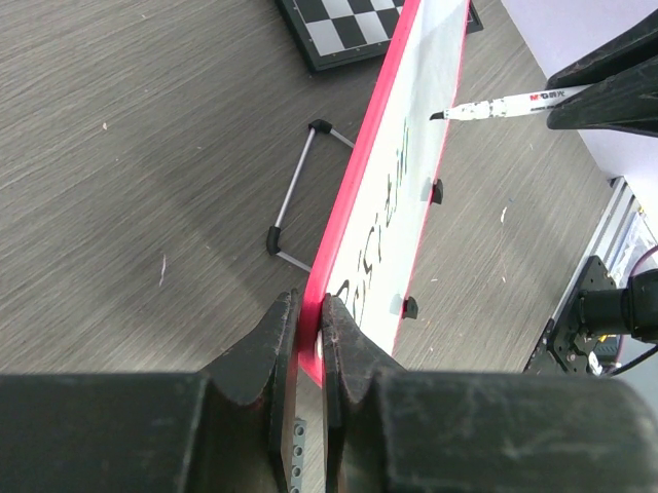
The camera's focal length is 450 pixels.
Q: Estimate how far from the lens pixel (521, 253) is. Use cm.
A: around 60.8 centimetres
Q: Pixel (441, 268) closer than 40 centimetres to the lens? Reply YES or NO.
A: NO
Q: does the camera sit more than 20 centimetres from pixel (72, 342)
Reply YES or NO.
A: YES
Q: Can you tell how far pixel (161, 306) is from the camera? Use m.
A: around 0.341 metres
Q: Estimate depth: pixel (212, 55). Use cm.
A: around 40.8 centimetres
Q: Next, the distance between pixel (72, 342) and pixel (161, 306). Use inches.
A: around 2.6 inches
